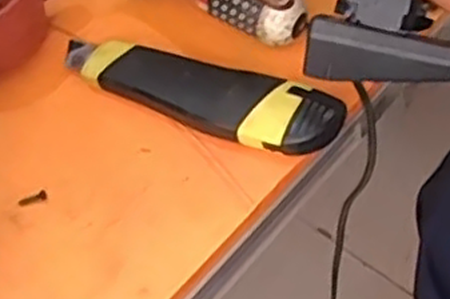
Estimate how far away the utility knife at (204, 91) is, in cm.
40.3
